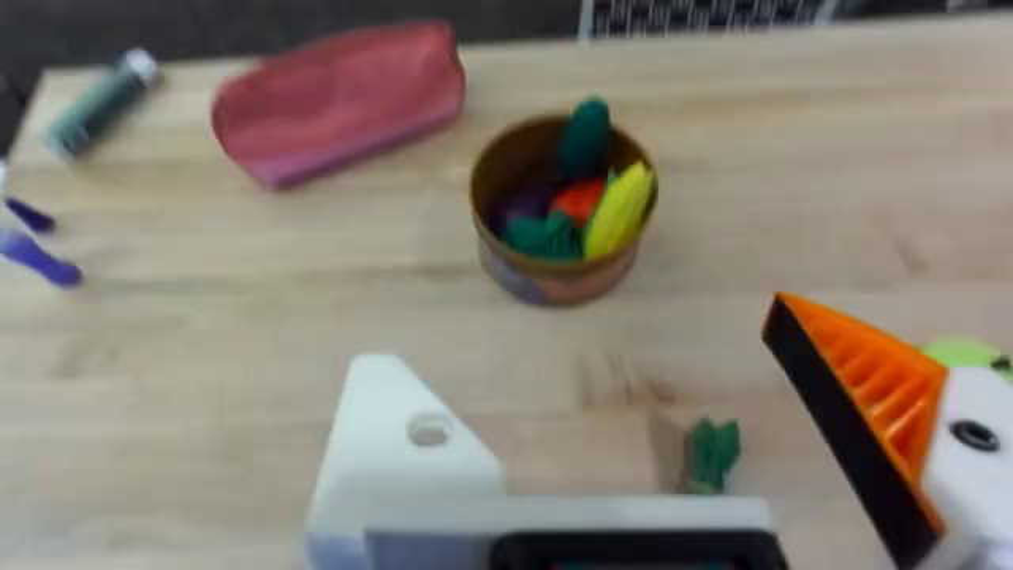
The longest side of the pink pouch is approximately twenty-three centimetres.
Looking at the orange-brown bucket and the pink pouch, the one further back is the pink pouch.
The pink pouch seen at column 339, row 100 and the orange-brown bucket seen at column 546, row 282 are twenty-seven centimetres apart.
